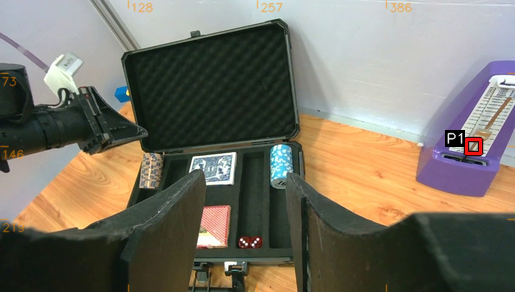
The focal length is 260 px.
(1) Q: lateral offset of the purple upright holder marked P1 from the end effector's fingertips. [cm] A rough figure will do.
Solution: right 30 cm
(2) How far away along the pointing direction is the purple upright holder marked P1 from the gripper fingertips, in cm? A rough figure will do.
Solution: 14 cm
